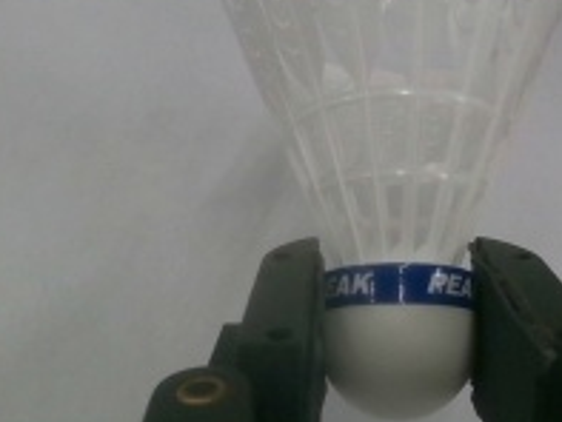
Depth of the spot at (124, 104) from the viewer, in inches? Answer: It's about 6.3 inches away.
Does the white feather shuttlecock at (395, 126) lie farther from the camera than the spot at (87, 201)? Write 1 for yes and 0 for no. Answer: 0
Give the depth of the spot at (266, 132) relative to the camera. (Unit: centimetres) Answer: Roughly 16.8 centimetres from the viewpoint.
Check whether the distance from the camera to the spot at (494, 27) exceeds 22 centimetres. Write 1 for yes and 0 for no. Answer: 0
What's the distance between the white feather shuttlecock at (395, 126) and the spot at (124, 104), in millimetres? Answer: 95 millimetres or so.
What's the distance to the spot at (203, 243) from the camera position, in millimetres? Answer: Roughly 148 millimetres.
